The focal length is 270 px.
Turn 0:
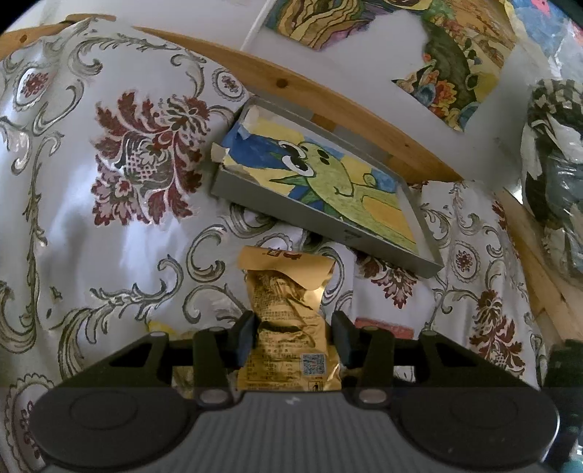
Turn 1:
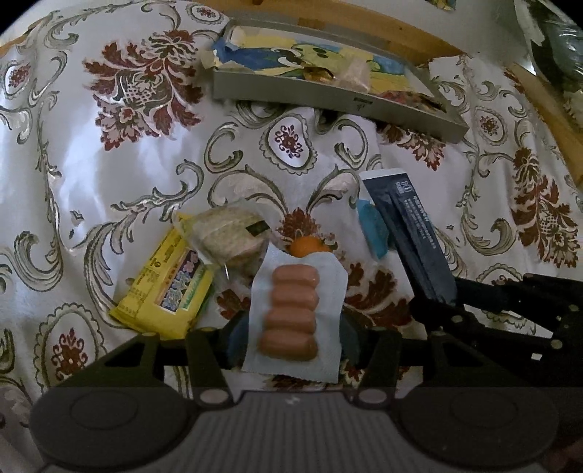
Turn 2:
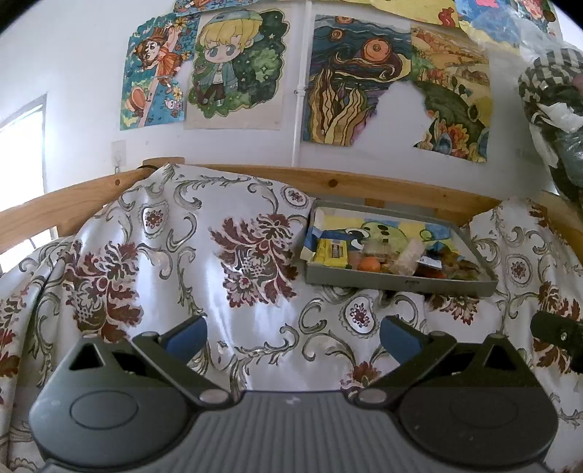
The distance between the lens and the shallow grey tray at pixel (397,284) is 40.1 cm.
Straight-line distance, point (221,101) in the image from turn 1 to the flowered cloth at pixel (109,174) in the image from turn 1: 15.5 cm.
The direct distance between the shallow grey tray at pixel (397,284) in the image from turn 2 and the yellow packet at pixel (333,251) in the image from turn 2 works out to 11.7 cm.
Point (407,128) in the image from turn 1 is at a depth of 30.8 cm.
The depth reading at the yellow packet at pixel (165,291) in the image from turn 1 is 16.3 cm.
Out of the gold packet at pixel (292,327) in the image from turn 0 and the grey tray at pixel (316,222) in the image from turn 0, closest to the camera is the gold packet.
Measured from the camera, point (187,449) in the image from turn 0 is 4.0 cm away.
